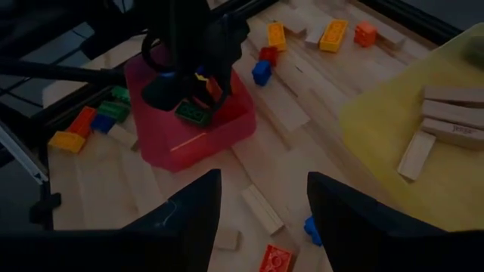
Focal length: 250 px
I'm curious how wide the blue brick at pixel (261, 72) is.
3.6 cm
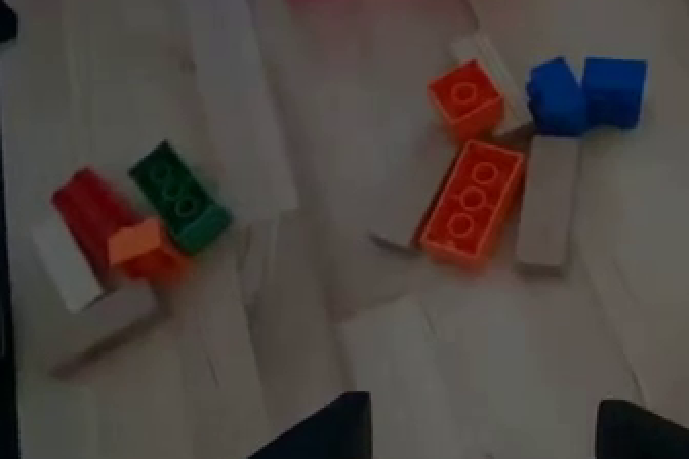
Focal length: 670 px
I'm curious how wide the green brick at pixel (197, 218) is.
3.0 cm
